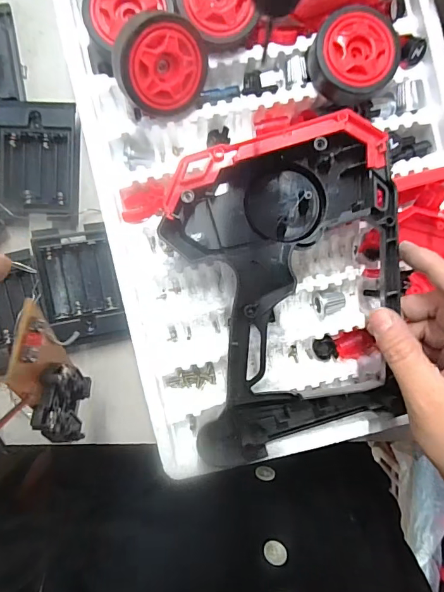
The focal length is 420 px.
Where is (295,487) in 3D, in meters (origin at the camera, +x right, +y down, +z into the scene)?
(0.065, 0.170, 0.373)

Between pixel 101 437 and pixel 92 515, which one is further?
pixel 92 515

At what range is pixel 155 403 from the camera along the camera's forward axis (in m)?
0.279

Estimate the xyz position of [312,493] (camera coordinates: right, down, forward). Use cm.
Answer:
(8.1, 17.7, 37.8)

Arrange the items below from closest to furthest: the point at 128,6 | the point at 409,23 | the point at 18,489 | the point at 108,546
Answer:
the point at 128,6
the point at 409,23
the point at 108,546
the point at 18,489

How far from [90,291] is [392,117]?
0.251m

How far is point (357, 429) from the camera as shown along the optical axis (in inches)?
11.27

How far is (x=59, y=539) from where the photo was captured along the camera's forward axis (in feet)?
1.266

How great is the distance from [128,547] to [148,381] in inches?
6.04

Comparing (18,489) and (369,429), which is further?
(18,489)

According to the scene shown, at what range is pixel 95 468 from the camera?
1.311 ft

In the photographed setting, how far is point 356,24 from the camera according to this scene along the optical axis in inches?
10.79

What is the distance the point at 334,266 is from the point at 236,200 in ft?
0.307

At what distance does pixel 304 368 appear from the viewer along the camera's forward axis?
1.011ft

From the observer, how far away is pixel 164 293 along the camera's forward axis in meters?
0.309

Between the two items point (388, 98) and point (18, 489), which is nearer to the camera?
point (388, 98)

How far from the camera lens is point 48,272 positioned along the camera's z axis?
295 millimetres

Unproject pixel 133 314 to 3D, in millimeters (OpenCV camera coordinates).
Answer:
(-58, 12, 276)

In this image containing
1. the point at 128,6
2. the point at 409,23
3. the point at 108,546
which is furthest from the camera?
the point at 108,546

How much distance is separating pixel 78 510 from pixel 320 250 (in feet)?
1.047

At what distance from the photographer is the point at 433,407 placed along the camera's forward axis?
220mm

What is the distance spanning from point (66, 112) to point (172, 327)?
0.556 ft

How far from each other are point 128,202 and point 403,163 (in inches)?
7.82
